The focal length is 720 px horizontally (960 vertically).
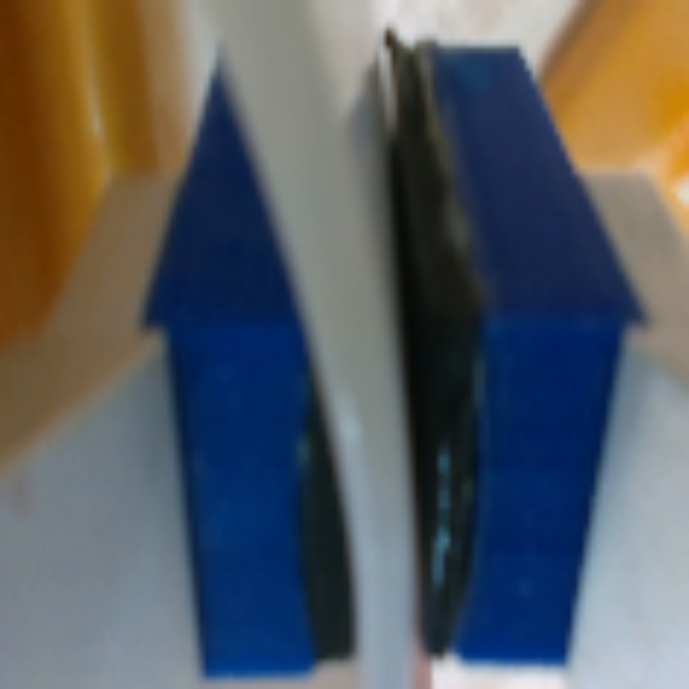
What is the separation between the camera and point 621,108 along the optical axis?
0.532 ft

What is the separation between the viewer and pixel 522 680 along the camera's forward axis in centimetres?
28.0

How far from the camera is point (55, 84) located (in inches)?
5.62

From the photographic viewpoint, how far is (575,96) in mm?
170

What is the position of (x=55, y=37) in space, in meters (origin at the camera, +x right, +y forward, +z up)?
(-0.056, 0.139, 0.044)

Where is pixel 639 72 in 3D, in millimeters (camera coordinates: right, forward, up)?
(65, 161, 45)

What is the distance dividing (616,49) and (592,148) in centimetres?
1.7

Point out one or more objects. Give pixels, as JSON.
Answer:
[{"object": "thin pale bowl wall", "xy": [329, 289]}]

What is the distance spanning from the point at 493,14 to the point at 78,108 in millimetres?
95

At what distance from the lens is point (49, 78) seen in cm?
14.2

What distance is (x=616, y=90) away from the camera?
164mm

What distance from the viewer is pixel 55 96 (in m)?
0.14

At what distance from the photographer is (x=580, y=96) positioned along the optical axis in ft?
0.55
